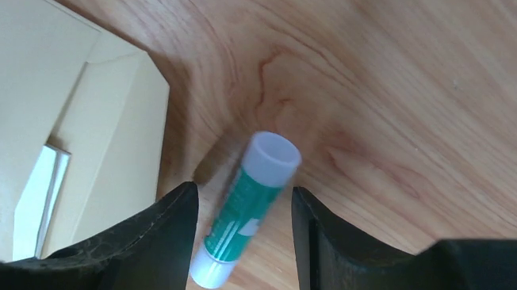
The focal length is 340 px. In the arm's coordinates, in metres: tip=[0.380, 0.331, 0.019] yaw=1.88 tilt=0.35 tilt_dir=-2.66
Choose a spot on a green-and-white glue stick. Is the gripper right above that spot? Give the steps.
Green-and-white glue stick: at (273, 159)
Spot straight below the gripper: (243, 191)
Error right in the picture: about 0.014 m
Error up in the picture: about 0.023 m
Picture right, in the arm's axes = (cos(yaw), sin(yaw)) = (cos(1.88), sin(1.88)) = (-0.304, 0.953)
Picture up, in the arm's axes = (-sin(yaw), cos(yaw)) = (-0.953, -0.304)
Move = error right * picture right + error up * picture up = 0.014 * (-0.304, 0.953) + 0.023 * (-0.953, -0.304) = (-0.026, 0.006) m
New position = tip + move = (0.380, 0.331) + (-0.026, 0.006) = (0.354, 0.337) m
Length of the move = sqrt((-0.026)^2 + 0.006^2) = 0.027 m
Lined up (within 0.02 m)? 0.027 >= 0.02, so no
